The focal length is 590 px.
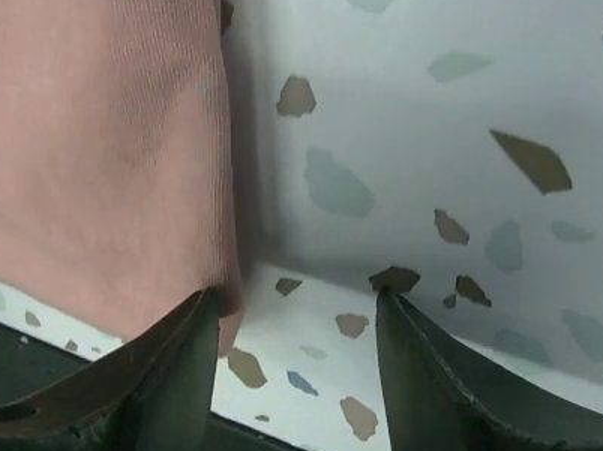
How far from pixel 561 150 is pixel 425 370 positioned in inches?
1.97

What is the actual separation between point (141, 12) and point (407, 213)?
0.069 metres

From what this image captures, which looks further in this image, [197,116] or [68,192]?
[68,192]

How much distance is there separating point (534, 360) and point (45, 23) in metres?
0.133

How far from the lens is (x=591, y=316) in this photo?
0.418 ft

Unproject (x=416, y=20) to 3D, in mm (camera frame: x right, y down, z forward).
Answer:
(21, -37, 107)

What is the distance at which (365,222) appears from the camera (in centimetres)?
14.0

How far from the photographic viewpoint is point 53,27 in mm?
118

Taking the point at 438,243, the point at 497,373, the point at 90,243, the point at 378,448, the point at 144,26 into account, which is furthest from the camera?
the point at 378,448

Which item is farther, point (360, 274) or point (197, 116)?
point (360, 274)

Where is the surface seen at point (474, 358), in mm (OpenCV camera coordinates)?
(29, 22, 97)

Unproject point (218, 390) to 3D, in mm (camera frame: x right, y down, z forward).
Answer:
(-30, 60, 214)

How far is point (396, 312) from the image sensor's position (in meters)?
0.124

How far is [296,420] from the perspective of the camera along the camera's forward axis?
203 mm

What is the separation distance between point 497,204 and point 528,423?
0.202 feet

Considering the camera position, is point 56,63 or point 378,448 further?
point 378,448

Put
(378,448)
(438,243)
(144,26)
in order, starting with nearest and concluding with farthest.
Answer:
(144,26)
(438,243)
(378,448)

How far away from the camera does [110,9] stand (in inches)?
4.32

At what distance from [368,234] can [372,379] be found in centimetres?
5.3

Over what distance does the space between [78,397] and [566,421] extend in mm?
61

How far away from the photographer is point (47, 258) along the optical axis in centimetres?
17.1

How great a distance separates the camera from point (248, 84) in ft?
0.430

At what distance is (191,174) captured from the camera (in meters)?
0.133
